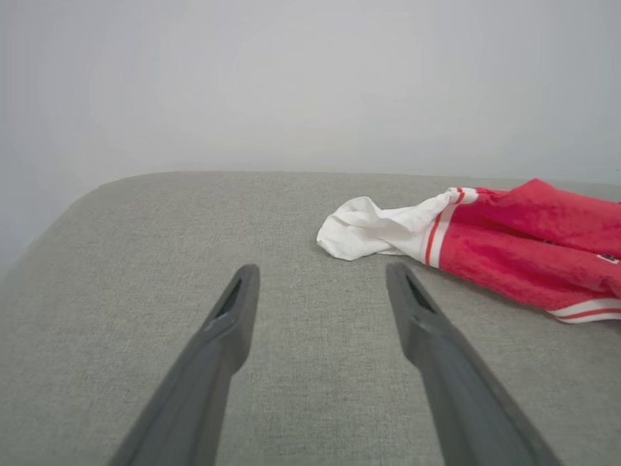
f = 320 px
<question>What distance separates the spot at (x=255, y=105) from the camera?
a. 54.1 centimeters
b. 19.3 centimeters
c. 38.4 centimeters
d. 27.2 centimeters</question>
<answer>a</answer>
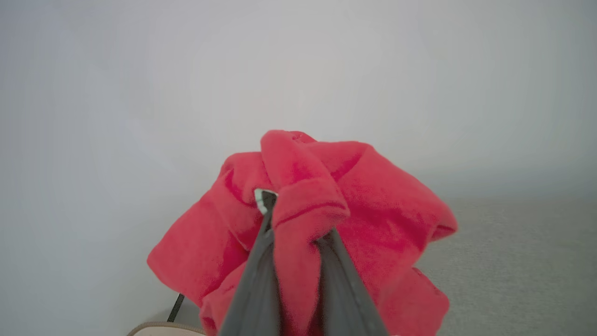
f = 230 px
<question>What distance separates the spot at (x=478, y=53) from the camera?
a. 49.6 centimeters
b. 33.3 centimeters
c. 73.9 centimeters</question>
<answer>b</answer>
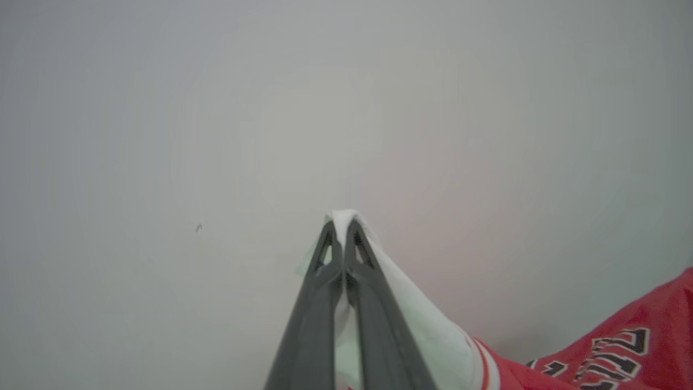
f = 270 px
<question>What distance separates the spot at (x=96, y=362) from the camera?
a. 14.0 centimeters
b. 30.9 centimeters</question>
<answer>b</answer>
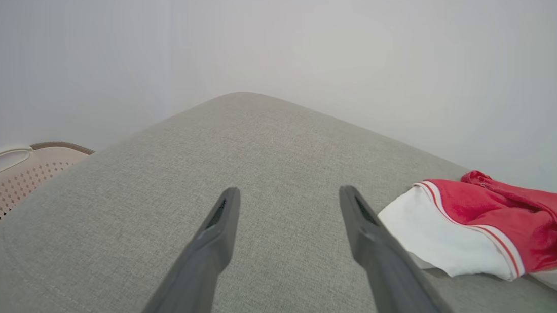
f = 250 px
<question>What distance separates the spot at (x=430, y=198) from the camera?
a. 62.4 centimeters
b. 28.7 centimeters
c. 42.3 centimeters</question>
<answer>b</answer>
